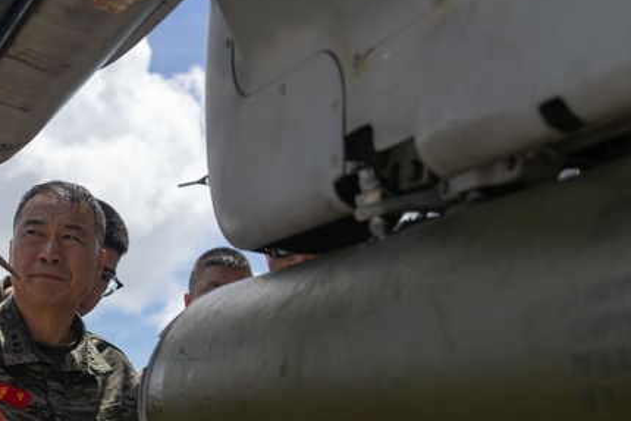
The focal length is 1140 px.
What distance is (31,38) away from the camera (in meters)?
2.17

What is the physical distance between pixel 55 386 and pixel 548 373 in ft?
5.73

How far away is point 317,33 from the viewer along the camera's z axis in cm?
171

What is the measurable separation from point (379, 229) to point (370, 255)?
0.09m

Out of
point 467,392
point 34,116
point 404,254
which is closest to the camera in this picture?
point 467,392

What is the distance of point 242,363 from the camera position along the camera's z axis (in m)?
1.57

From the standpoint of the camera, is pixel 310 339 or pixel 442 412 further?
pixel 310 339

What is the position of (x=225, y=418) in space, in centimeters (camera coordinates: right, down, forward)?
(-13, 29, 158)

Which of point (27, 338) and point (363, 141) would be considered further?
point (27, 338)

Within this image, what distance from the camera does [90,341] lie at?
2835mm

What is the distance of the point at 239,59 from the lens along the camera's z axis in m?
1.89

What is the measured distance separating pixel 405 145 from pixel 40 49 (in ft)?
3.15

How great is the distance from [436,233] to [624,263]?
35 centimetres

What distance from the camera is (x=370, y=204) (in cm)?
157

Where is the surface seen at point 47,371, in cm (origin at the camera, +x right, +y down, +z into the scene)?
(-62, 37, 263)

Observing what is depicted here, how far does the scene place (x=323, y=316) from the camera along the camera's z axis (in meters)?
1.47

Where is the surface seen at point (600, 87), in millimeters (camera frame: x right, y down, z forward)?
(297, -127, 1199)

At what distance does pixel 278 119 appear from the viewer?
1.76 meters

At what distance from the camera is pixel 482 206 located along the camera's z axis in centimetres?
137

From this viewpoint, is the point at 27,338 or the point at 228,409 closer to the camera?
the point at 228,409

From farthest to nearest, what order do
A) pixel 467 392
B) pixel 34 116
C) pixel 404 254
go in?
pixel 34 116 > pixel 404 254 > pixel 467 392

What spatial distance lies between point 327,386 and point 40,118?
4.68 ft

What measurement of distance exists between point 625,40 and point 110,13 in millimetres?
1142
